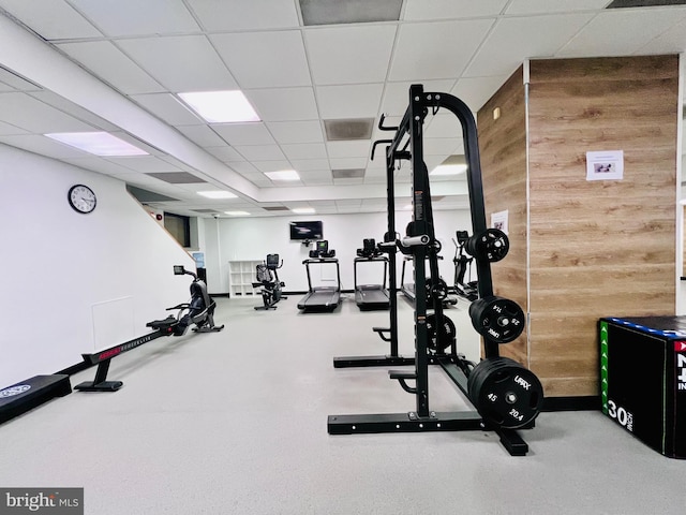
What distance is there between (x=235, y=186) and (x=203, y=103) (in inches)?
98.0

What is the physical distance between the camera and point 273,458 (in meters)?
1.98

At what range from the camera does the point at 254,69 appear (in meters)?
2.33

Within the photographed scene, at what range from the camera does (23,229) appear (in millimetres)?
3266

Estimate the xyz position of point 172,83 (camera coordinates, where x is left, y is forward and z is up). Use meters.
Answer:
(1.51, 2.48, 1.54)

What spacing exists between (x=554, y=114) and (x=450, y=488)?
291 cm

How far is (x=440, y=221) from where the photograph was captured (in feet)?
31.3

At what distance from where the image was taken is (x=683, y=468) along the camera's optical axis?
1785 mm

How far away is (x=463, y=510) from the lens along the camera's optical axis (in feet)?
5.10

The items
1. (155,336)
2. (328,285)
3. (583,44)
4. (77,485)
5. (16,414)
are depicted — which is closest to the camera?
(77,485)

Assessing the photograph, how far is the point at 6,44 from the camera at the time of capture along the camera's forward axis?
5.79ft

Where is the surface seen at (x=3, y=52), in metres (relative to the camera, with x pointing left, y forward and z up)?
(2.12, 1.75, 1.29)

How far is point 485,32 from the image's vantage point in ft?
6.59

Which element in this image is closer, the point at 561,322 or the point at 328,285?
the point at 561,322

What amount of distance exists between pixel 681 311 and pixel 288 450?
6.96 meters

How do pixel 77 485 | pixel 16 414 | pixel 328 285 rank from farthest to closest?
pixel 328 285
pixel 16 414
pixel 77 485

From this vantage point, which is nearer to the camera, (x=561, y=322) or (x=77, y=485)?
(x=77, y=485)

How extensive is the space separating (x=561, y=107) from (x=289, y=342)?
4.44 metres

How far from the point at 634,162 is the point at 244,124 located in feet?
12.5

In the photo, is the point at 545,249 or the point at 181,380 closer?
the point at 545,249

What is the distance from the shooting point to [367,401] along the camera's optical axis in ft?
8.91

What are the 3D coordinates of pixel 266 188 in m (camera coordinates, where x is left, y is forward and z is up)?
(1.83, 6.68, 1.65)

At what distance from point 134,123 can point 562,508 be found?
4.46 metres
